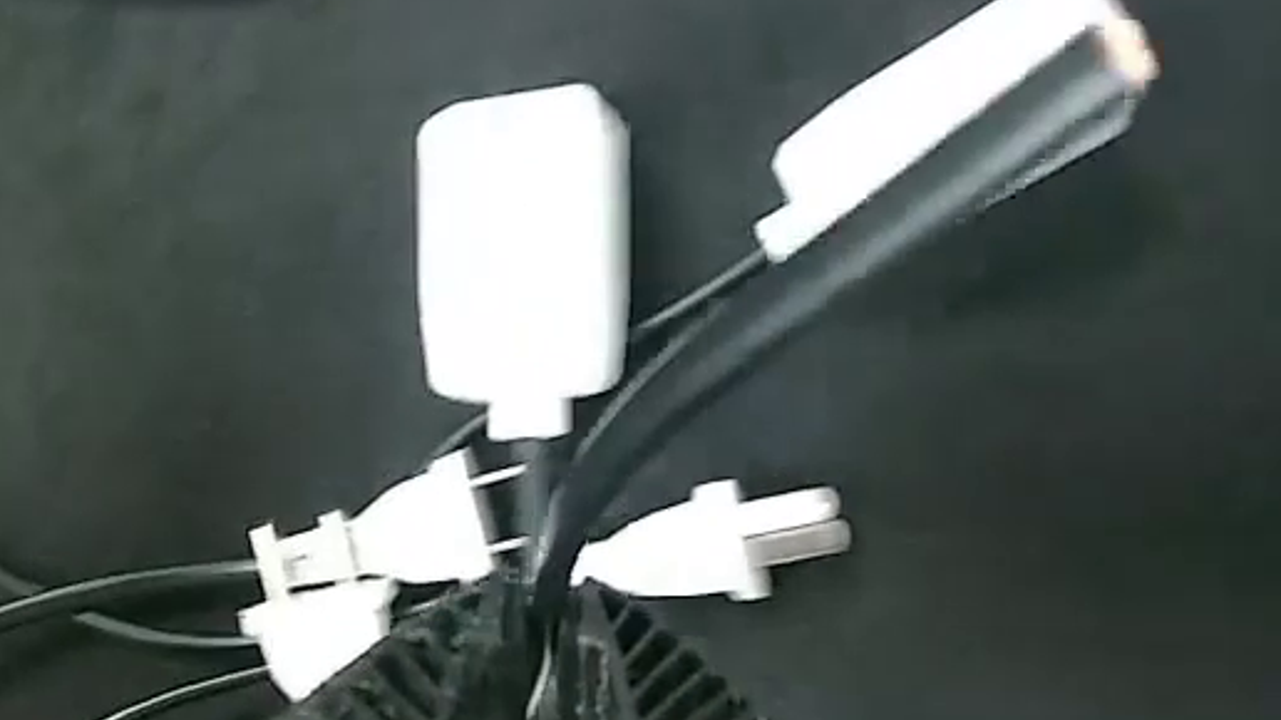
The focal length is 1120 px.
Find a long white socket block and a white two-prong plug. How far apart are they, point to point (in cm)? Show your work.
Long white socket block: pixel (952, 93), depth ≈ 17.2 cm
White two-prong plug: pixel (718, 547), depth ≈ 18.8 cm
Difference in the image plane ≈ 7.8 cm
Depth difference = 18.8 − 17.2 = 1.6 cm
Straight-line distance = √(difference in the image plane² + depth difference²) = √(7.8² + 1.6²) = 8.0 cm
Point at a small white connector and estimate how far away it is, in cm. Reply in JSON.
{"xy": [343, 577], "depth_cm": 20.5}
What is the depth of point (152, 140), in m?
0.221
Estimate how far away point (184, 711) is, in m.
0.221
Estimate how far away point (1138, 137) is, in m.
0.188
